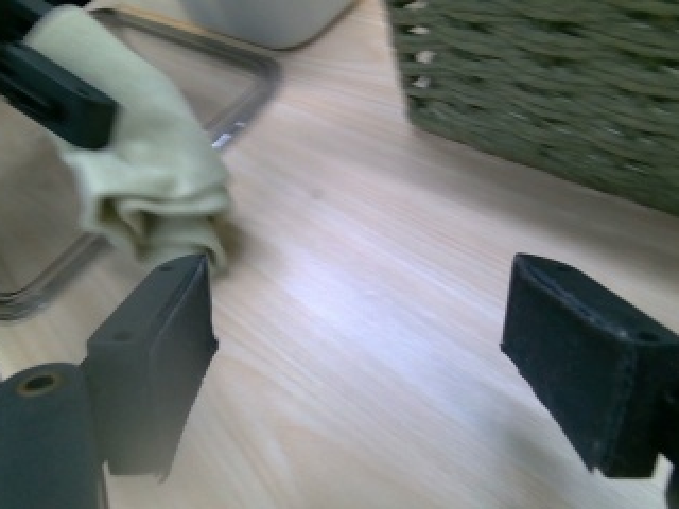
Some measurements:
Depth comparison between pixel x=603, y=98 and pixel x=232, y=138: which is farther? Tell me briefly.
Pixel x=232, y=138, I'd say.
Order pixel x=614, y=367 and pixel x=340, y=257 by distance to the camera: which is closest? Answer in a sentence.
The closer one is pixel x=614, y=367.
What's the distance to pixel x=556, y=58 from the camera position (inches)? A rough figure will do. Answer in a sentence.
I'd estimate 5 in.
Range to pixel x=605, y=66 (inches)? A rough figure will do. Answer in a sentence.
It's about 5 in away.
How far into the scene is pixel x=404, y=404, counting from the camera (inches)? A rough figure will do. Tell me briefly.
Estimated at 6 in.
Find the distance between pixel x=605, y=66 and pixel x=404, y=404. (in inches) A rough figure will do. Answer in a sentence.
My estimate is 4 in.
